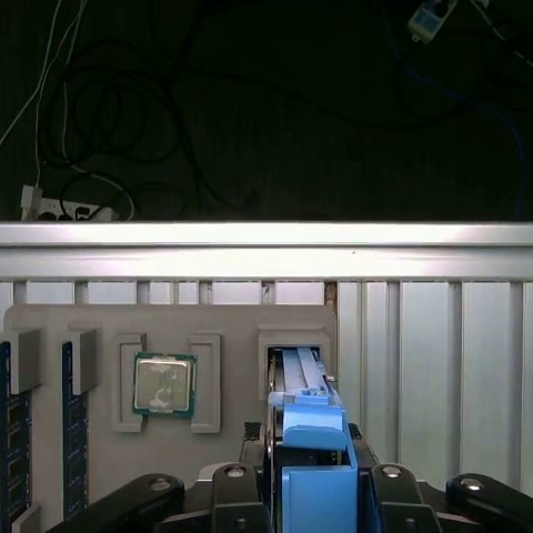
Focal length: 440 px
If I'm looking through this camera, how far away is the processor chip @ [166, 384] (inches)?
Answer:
The processor chip @ [166, 384] sits about 10.2 in away.
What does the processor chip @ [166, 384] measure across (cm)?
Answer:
Something like 3.6 cm.
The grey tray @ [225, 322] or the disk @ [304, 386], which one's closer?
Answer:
The disk is nearer.
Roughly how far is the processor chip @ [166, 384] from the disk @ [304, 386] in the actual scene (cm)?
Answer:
About 11.8 cm apart.
